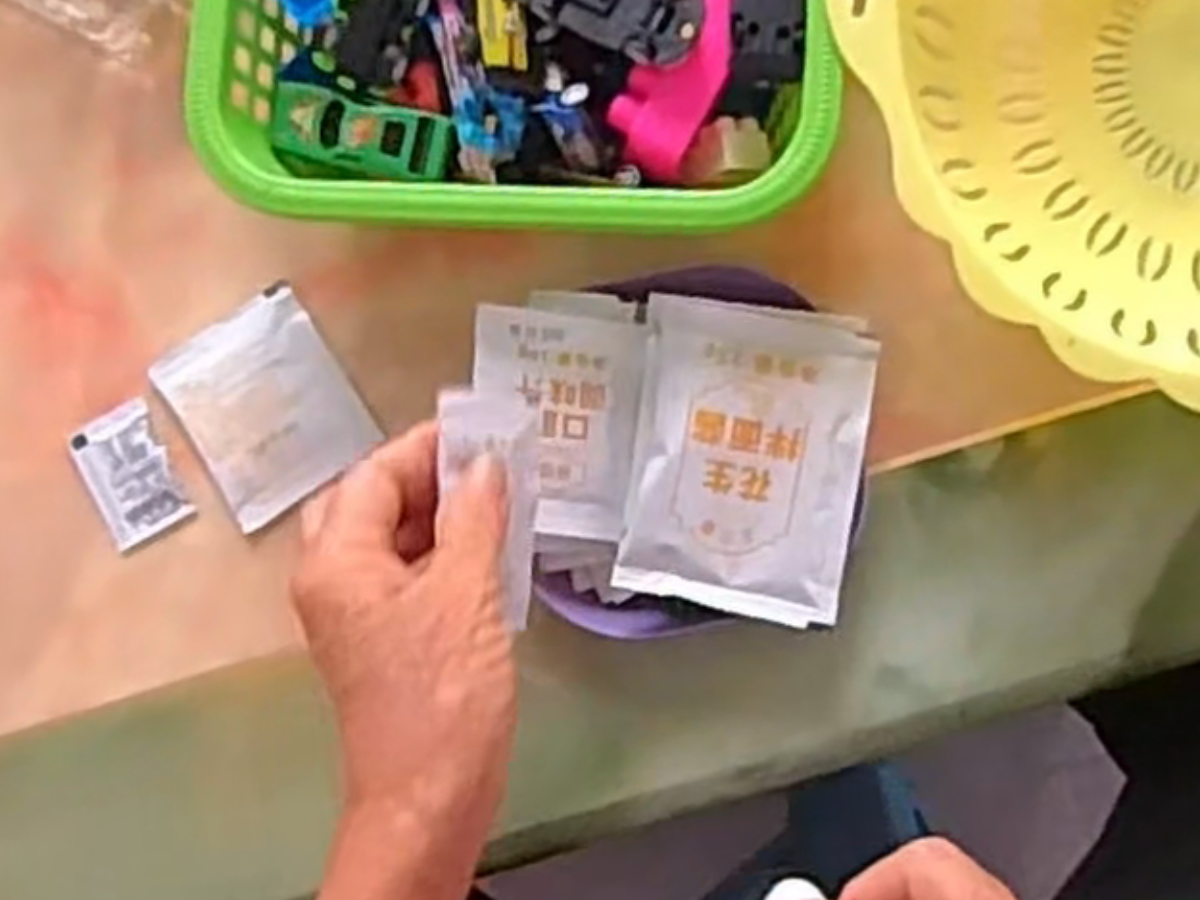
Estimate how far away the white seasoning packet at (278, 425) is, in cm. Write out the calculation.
Edges: (208, 327), (314, 496)
True span ≈ 7.7 cm
Span in pixels = √((314 − 208)² + (496 − 327)²) = 199 px
Focal length ≈ 1400 px
Depth = focal length × true span / span in pixels = 1400 × 7.7 / 199 = 54.2 cm
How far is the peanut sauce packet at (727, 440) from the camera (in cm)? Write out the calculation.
Edges: (767, 307), (727, 617)
True span ≈ 11.0 cm
Span in pixels = √((767 − 727)² + (617 − 307)²) = 313 px
Depth = focal length × true span / span in pixels = 1400 × 11.0 / 313 = 49.2 cm
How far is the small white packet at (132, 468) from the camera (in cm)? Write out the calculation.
Edges: (101, 415), (160, 539)
True span ≈ 5.4 cm
Span in pixels = √((160 − 101)² + (539 − 415)²) = 137 px
Depth = focal length × true span / span in pixels = 1400 × 5.4 / 137 = 55.2 cm
